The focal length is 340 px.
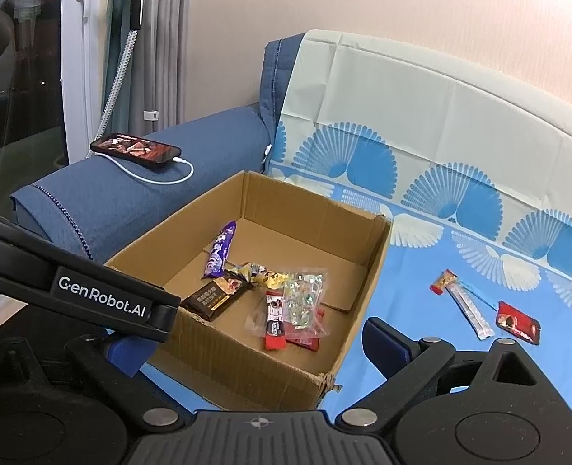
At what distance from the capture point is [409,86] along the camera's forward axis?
73.7 centimetres

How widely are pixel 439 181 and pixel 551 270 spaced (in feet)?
1.36

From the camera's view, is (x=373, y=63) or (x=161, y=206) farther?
(x=373, y=63)

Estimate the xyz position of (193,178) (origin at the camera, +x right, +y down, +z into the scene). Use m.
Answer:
(-0.164, -0.097, 0.582)

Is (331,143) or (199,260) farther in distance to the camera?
(331,143)

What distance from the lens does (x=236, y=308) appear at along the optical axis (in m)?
0.47

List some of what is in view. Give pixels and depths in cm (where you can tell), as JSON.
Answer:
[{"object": "clear candy bag", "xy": [302, 298]}, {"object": "red packet", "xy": [518, 322], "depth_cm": 54.6}, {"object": "purple snack pack", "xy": [220, 250], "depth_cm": 53.5}, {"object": "phone", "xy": [135, 149], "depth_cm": 52.5}, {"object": "open cardboard box", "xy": [372, 276], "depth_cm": 45.0}, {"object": "long clear stick", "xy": [465, 305]}]

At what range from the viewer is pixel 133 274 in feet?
1.32

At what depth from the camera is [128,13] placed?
0.74 metres

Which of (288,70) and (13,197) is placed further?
(288,70)

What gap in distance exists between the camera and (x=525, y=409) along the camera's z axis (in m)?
0.05

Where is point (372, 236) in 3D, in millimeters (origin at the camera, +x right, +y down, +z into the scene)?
(148, 6, 565)

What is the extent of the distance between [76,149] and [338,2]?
1.06 metres

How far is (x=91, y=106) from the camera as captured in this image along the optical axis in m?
1.05

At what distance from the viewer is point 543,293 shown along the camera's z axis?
0.63 m

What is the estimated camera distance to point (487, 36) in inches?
27.17

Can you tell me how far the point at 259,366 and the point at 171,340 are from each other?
0.11 meters

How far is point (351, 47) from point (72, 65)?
37.27 inches
